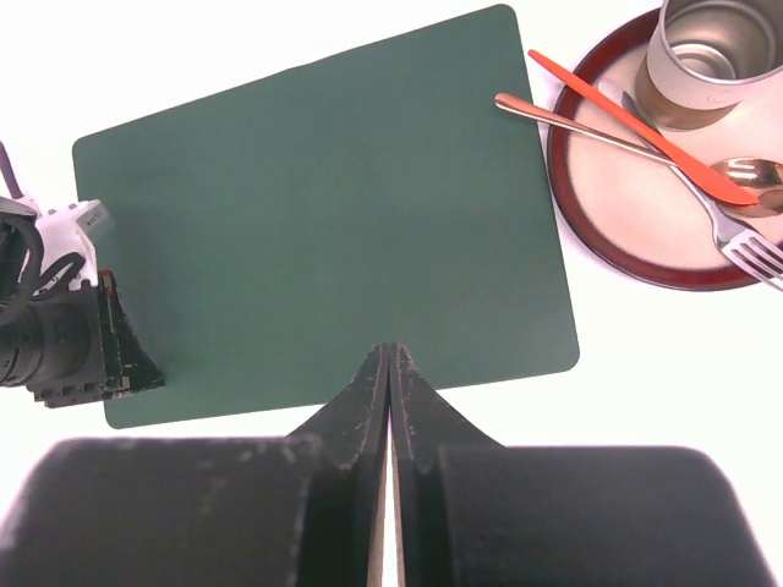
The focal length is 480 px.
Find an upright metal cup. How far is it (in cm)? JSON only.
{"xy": [708, 55], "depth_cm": 33.8}
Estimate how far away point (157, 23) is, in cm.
45.7
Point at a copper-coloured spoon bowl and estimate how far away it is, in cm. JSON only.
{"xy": [745, 171], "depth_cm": 32.3}
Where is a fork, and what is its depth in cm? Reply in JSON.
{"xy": [753, 256], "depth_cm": 32.5}
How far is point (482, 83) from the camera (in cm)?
37.8
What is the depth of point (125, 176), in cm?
46.3
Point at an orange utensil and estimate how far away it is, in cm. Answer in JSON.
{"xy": [636, 122], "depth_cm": 33.5}
